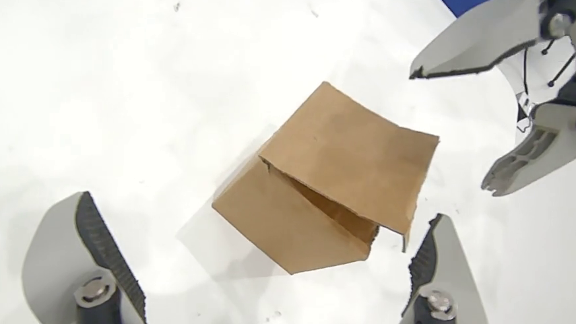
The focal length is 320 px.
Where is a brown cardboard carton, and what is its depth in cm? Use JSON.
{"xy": [338, 174], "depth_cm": 15.7}
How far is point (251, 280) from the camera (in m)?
0.223
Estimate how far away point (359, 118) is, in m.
0.188
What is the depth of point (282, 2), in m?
0.329
